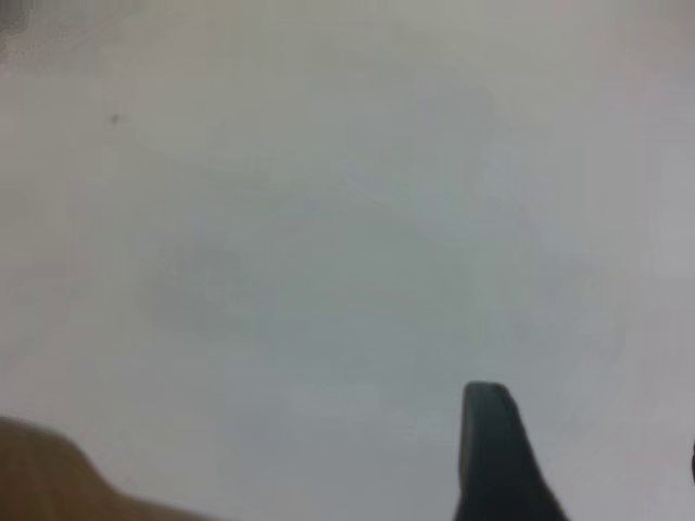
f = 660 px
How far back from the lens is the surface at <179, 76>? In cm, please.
56.2

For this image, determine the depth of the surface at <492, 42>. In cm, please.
61.2

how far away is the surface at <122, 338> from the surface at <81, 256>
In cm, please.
7.2

